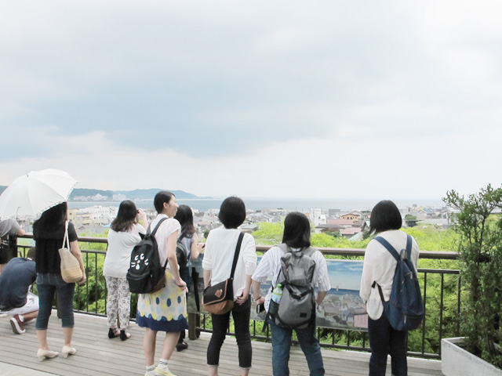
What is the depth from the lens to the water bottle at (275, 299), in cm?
269.5
